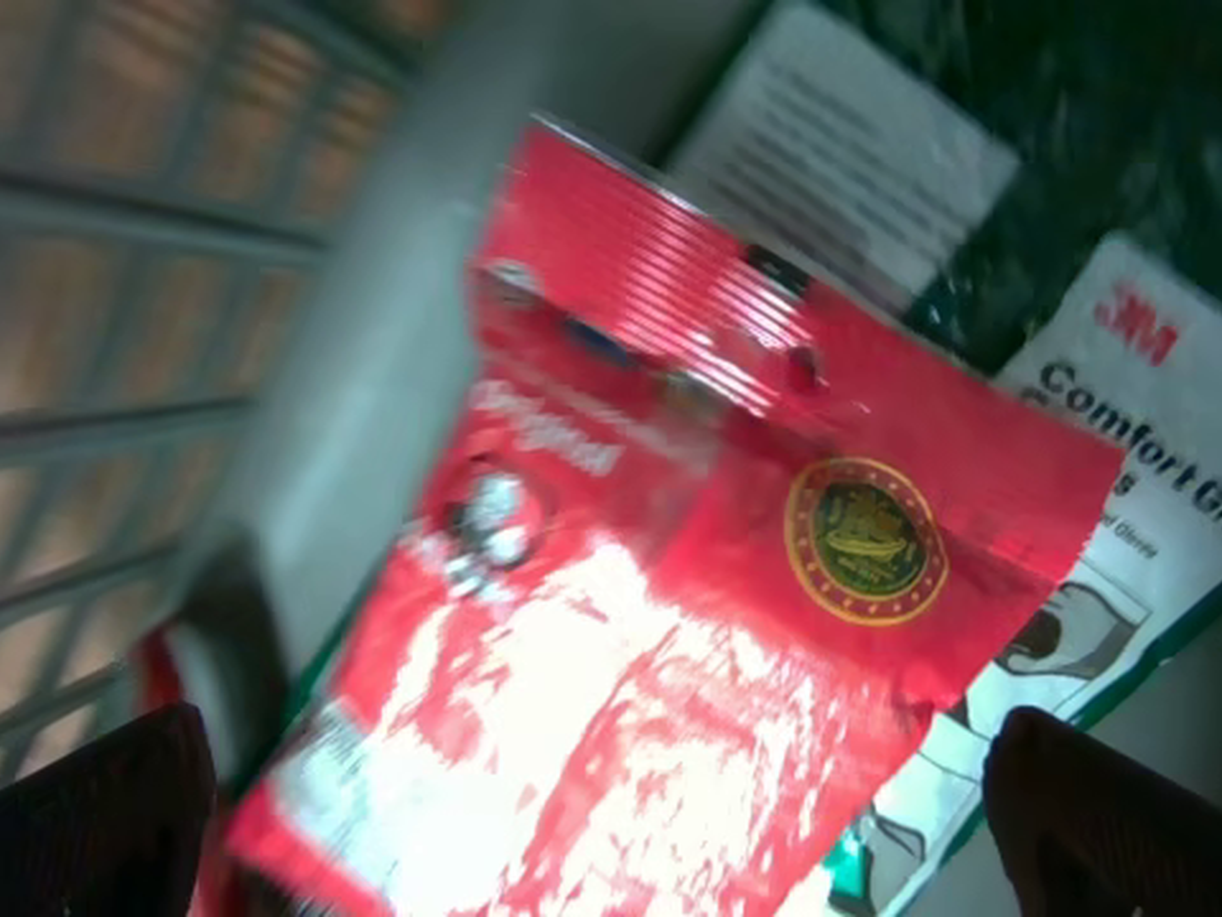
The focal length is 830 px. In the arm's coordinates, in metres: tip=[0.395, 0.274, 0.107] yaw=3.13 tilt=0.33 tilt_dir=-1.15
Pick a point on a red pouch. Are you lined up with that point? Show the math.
Red pouch: pixel (665, 587)
Spot straight below the gripper: (625, 614)
Offset right in the image ≈ 0.006 m
Offset up in the image ≈ 0.005 m
Image right, in the arm's axes = (cos(yaw), sin(yaw)) = (cos(3.13), sin(3.13)) = (-1.000, 0.012)
Image up, in the arm's axes = (-sin(yaw), cos(yaw)) = (-0.012, -1.000)
Move = offset right × image right + offset up × image up = 0.006 × (-1.000, 0.012) + 0.005 × (-0.012, -1.000) = (-0.006, -0.005) m
Goal = tip + move = (0.395, 0.274) + (-0.006, -0.005) = (0.389, 0.269) m
Distance to move = √((-0.006)² + (-0.005)²) = 0.008 m
Lined up (within 0.02 m)? 0.008 < 0.02, so yes
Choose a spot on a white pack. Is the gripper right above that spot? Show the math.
White pack: pixel (1146, 485)
Spot straight below the gripper: (625, 614)
Offset right in the image ≈ 0.092 m
Offset up in the image ≈ 0.021 m
Image right, in the arm's axes = (cos(yaw), sin(yaw)) = (cos(3.13), sin(3.13)) = (-1.000, 0.012)
Image up, in the arm's axes = (-sin(yaw), cos(yaw)) = (-0.012, -1.000)
Move = offset right × image right + offset up × image up = 0.092 × (-1.000, 0.012) + 0.021 × (-0.012, -1.000) = (-0.092, -0.020) m
Goal = tip + move = (0.395, 0.274) + (-0.092, -0.020) = (0.303, 0.254) m
Distance to move = √((-0.092)² + (-0.020)²) = 0.094 m
Lined up (within 0.02 m)? 0.094 ≥ 0.02, so no
